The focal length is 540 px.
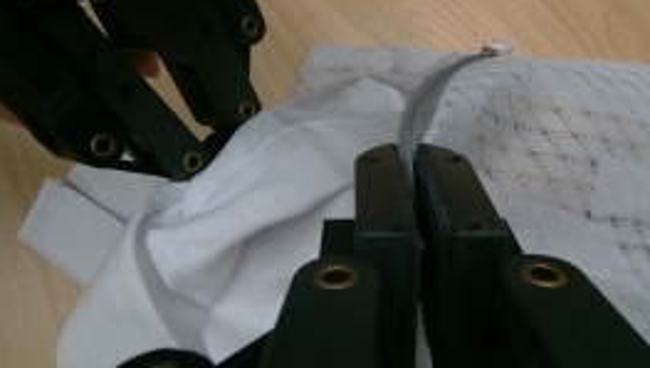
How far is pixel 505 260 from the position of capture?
73 mm

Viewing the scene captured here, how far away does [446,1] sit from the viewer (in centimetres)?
25.4

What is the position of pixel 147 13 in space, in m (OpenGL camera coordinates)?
(-0.043, 0.042, -0.132)

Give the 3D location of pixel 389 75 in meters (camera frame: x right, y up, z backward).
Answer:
(0.029, 0.049, -0.237)

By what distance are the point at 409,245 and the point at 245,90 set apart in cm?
8.3

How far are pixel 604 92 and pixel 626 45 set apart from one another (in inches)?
1.80

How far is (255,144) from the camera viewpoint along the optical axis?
14.1 cm

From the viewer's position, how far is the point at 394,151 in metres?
0.11

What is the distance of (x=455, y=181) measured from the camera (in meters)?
0.09

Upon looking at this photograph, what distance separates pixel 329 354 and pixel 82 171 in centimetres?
19.7

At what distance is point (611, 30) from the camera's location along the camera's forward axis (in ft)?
0.80

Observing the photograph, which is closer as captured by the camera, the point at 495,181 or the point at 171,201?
the point at 171,201

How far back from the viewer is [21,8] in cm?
10.1

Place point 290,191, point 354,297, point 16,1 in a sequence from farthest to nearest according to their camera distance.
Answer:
point 290,191 > point 16,1 > point 354,297

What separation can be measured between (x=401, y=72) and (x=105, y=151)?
0.488ft

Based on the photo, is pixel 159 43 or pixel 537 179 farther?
pixel 537 179

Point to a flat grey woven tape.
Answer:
[431, 95]

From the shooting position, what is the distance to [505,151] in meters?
0.21
